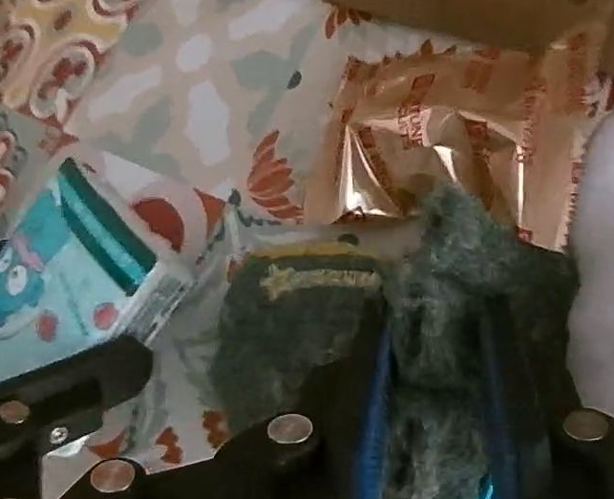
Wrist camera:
Would you say the spot at pixel (95, 350) or the spot at pixel (295, 108) is farther from the camera? Answer: Probably the spot at pixel (295, 108).
Tell me whether the spot at pixel (121, 384) is closer to the camera than the spot at pixel (154, 162). Answer: Yes
Give me the range from the camera to the spot at pixel (246, 38). Answer: It's roughly 21.9 cm from the lens.
How far apart are the spot at pixel (176, 234) and the spot at pixel (121, 384) in real space, point to point? Answer: Around 6.7 cm, point to point.
the camera and the spot at pixel (176, 234) less than 40 cm apart? Answer: Yes
